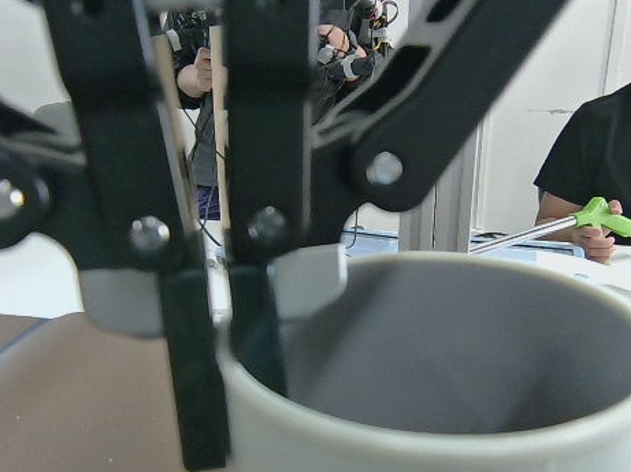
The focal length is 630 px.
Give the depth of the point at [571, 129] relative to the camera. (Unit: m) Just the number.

1.358

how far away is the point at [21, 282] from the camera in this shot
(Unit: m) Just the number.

1.053

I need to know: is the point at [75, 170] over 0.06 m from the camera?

yes

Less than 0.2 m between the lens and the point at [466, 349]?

yes

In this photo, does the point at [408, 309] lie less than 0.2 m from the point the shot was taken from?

yes

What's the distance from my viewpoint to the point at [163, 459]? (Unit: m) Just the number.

0.457

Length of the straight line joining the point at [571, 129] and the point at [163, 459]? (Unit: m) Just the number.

1.190

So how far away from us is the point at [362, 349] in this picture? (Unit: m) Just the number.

0.157

